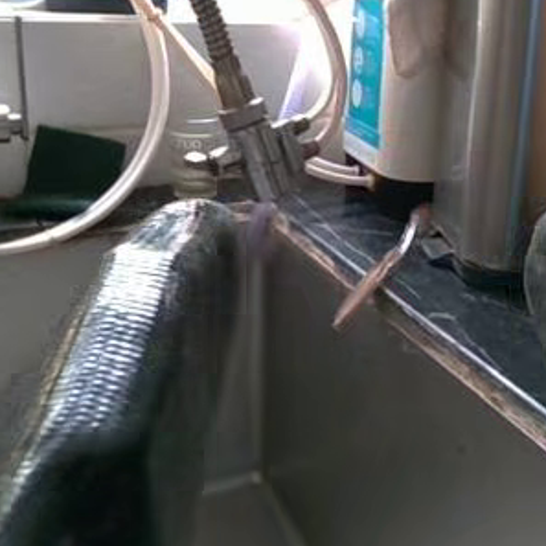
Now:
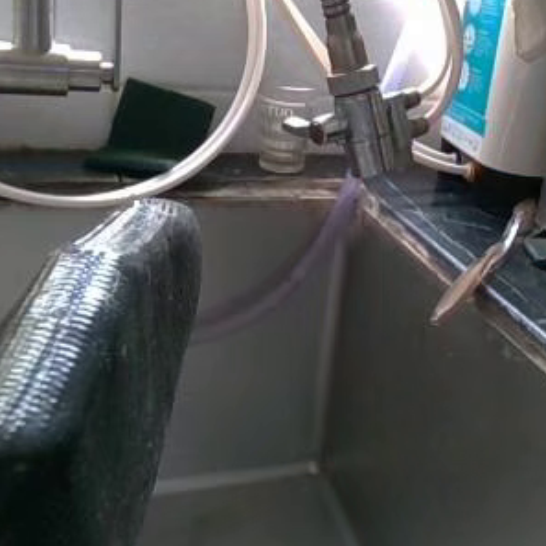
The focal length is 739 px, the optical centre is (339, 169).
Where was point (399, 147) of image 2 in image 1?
[293, 171]
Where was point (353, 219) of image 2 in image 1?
[267, 238]
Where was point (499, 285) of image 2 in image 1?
[395, 286]
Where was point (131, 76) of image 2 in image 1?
[41, 123]
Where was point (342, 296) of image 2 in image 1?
[264, 310]
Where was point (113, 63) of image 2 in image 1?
[20, 114]
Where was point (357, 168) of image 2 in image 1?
[255, 194]
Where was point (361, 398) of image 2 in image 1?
[289, 403]
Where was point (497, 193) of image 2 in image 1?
[397, 200]
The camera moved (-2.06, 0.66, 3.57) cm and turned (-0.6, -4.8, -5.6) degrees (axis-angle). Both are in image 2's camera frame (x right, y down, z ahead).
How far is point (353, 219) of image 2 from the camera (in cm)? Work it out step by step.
Match in image 1: (267, 238)
Lens distortion: small
Without the rotation = (267, 238) rotated by (0.6, 4.8, 5.6) degrees = (323, 226)
Disparity in x = 323 - 353 = -30 px
Pixels from centre = 323 - 339 = -16 px
Depth = (focal length * move right - pixels from centre * move ahead) / disparity = (739 * (-2.06) - (-16) * 3.57) / (-30) = (-1522.34 - (-57.12)) / (-30) = -1465.22 / (-30) = 48.8 cm
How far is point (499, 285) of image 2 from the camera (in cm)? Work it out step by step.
Match in image 1: (395, 286)
Lens distortion: small
Without the rotation = (395, 286) rotated by (0.6, 4.8, 5.6) degrees = (446, 287)
Disparity in x = 446 - 499 = -53 px
Pixels from centre = 446 - 339 = 107 px
Depth = (focal length * move right - pixels from centre * move ahead) / disparity = (739 * (-2.06) - 107 * 3.57) / (-53) = (-1522.34 - 381.99) / (-53) = -1904.33 / (-53) = 35.9 cm
